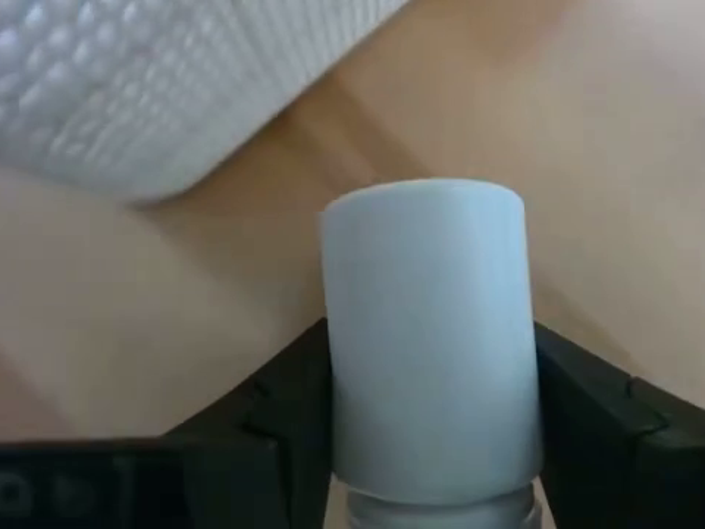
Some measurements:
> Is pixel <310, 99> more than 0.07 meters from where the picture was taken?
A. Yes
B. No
A.
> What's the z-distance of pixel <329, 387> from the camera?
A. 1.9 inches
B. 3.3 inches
B.
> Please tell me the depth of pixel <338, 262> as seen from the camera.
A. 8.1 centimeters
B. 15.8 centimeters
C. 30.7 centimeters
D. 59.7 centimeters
A.
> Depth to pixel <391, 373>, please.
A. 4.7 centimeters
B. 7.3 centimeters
B.
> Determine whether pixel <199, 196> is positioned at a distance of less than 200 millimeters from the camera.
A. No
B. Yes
B.
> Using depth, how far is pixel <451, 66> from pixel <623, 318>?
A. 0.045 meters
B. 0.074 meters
B.
